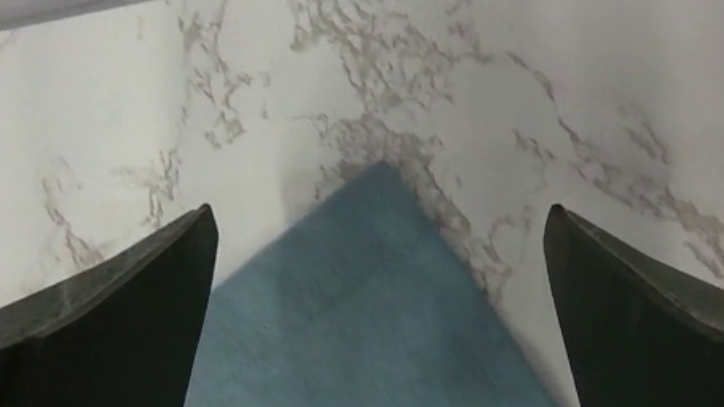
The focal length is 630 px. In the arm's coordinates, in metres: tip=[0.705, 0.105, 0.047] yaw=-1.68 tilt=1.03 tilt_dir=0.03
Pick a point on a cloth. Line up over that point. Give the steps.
Cloth: pixel (362, 390)
Where the gripper would land: (396, 227)
Error right in the image ≈ -0.010 m
Error up in the image ≈ -0.044 m
Image right, in the arm's axes = (cos(yaw), sin(yaw)) = (cos(-1.68), sin(-1.68)) = (-0.109, -0.994)
Image up, in the arm's axes = (-sin(yaw), cos(yaw)) = (0.994, -0.109)
Move = error right · image right + error up · image up = -0.010 · (-0.109, -0.994) + (-0.044) · (0.994, -0.109) = (-0.043, 0.015) m
New position = tip + move = (0.705, 0.105) + (-0.043, 0.015) = (0.662, 0.120) m
Length of the move = √((-0.043)² + 0.015²) = 0.046 m
Already lined up (within 0.02 m)? 0.046 ≥ 0.02, so no
